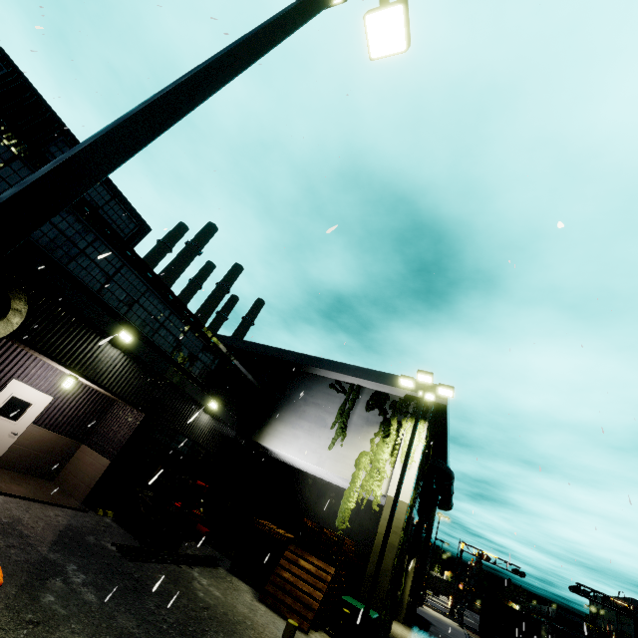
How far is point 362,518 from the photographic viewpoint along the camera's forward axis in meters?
18.0

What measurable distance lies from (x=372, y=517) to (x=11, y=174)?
68.8ft

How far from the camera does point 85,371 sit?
10.7 metres

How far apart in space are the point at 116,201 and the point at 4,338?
677 cm

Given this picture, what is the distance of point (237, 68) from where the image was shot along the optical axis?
272 centimetres

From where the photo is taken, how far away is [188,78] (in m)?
2.35

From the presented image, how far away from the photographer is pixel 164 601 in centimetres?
755

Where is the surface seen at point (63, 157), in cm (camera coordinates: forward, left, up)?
(184, 148, 94)

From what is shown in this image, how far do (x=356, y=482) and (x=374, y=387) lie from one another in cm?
504

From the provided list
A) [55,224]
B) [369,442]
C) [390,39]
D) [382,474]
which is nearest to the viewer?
[390,39]

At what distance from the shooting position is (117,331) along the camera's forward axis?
11.4 meters

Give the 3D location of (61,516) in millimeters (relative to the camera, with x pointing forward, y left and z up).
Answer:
(9438, 7624, -5854)

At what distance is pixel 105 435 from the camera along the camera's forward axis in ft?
41.8

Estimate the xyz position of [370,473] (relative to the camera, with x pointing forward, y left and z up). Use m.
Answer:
(15.56, -2.50, -7.51)

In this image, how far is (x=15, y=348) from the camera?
34.6 ft

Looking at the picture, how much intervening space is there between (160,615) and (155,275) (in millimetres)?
10045

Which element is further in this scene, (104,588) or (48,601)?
(104,588)

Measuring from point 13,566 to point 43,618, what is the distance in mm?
1632

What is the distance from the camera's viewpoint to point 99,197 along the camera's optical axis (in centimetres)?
1309

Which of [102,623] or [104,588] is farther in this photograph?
[104,588]

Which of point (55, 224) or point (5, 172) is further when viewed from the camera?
point (55, 224)

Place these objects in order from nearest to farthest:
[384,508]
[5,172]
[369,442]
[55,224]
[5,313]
[5,313] < [5,172] < [55,224] < [384,508] < [369,442]

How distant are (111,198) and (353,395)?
15.1 metres
